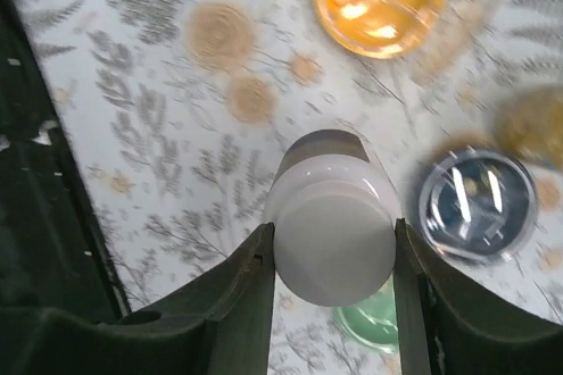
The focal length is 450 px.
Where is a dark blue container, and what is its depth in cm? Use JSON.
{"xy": [478, 205], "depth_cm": 27.2}
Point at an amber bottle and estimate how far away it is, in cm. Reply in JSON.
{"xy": [546, 125], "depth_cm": 22.8}
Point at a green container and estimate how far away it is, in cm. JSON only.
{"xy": [375, 327], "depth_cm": 28.2}
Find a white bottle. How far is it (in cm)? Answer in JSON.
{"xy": [332, 222], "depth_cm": 13.8}
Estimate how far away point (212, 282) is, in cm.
9.3
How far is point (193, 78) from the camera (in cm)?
27.0
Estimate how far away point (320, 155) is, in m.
0.16
